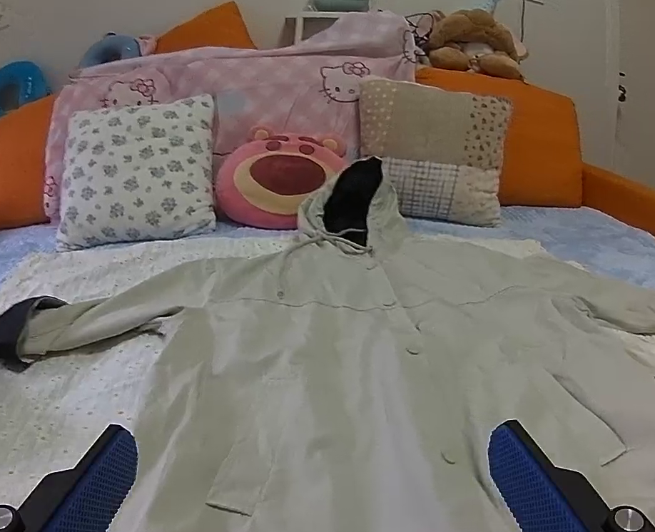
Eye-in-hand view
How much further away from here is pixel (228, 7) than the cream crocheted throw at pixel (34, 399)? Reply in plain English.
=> My estimate is 85.0 centimeters.
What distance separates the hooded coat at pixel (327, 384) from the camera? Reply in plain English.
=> Around 44.2 centimeters.
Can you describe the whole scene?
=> A pale hooded coat is spread out on a bed or sofa covered with light and blue fabrics. Behind it are patterned cushions, a pink Hello Kitty cloth, orange backrests and some soft toys. Two blue-padded gripper fingers show at the bottom corners.
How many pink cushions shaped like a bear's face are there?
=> Just one
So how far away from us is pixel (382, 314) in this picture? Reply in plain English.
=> About 57.5 centimeters from the camera.
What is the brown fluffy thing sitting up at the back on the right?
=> A stuffed toy
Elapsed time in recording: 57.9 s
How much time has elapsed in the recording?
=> 57.9 seconds have elapsed in the recording.
